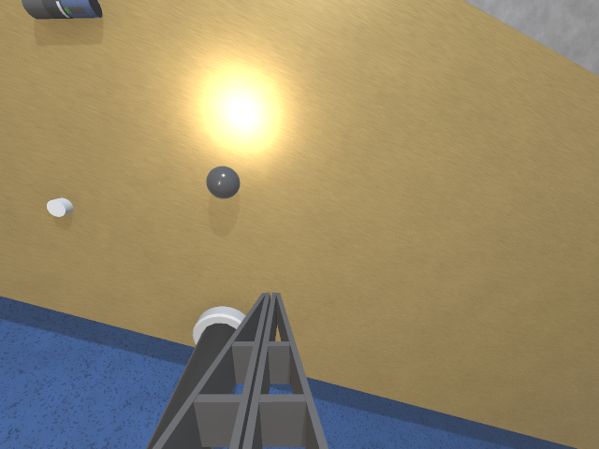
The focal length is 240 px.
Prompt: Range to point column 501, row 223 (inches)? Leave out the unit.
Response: 13

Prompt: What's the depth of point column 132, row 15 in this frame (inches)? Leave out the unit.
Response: 10

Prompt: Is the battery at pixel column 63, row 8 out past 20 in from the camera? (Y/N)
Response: N.

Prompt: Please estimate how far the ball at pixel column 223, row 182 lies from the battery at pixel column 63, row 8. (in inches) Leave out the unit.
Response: 9

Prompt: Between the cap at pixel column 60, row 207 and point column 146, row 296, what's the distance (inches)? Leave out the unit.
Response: 6

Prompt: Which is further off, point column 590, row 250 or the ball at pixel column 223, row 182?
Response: point column 590, row 250

